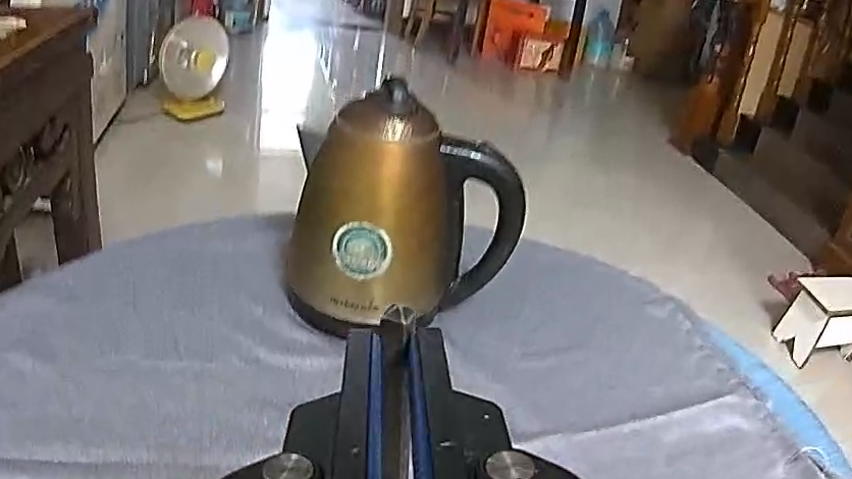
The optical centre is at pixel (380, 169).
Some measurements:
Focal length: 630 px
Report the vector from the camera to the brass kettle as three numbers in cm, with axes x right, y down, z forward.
(-0.6, 4.5, 53.5)
